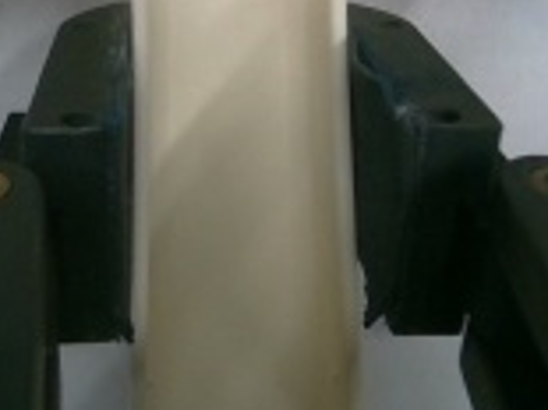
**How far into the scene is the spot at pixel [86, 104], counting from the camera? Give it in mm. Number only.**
67

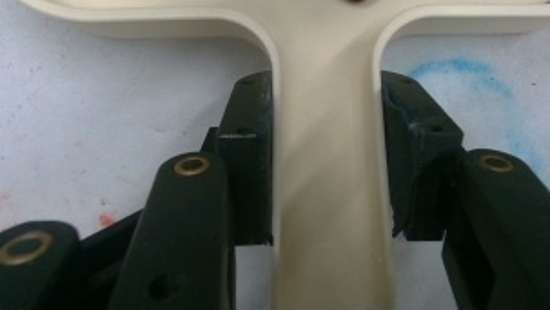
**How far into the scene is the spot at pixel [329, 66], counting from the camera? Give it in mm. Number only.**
99

